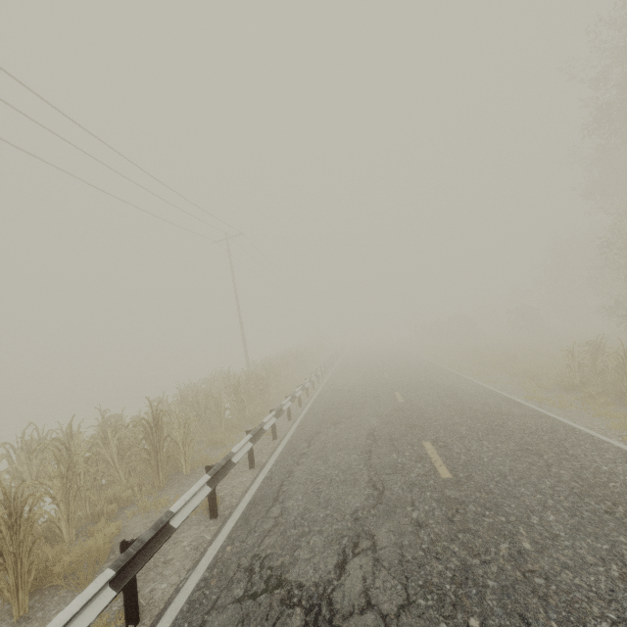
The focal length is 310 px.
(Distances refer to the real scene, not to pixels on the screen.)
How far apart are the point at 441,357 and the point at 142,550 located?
2550cm

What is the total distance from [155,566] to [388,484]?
3784mm

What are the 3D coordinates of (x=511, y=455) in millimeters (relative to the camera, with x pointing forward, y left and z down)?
(6098, -3859, 2753)

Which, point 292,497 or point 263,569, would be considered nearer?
point 263,569

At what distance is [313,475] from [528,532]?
3630 mm

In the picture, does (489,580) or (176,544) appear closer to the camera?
(489,580)

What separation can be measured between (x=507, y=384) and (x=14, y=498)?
15.4m

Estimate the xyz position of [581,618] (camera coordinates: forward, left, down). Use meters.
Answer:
(2.76, -2.36, 2.69)

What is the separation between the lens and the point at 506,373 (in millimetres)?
15648

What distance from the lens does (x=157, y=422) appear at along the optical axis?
23.8 ft

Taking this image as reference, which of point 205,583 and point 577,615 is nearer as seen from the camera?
point 577,615

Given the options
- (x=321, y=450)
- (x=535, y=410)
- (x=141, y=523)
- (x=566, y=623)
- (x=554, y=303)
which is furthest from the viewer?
(x=554, y=303)

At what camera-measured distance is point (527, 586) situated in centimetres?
314

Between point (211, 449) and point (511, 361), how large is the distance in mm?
16115

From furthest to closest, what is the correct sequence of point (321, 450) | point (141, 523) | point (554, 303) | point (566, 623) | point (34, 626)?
point (554, 303) > point (321, 450) > point (141, 523) > point (34, 626) > point (566, 623)

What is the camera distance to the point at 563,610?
285 cm

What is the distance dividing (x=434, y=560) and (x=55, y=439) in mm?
6983

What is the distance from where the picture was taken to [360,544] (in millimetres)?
4078

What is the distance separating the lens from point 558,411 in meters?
9.02

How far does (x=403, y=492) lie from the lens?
519 cm

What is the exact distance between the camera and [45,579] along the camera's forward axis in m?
4.47
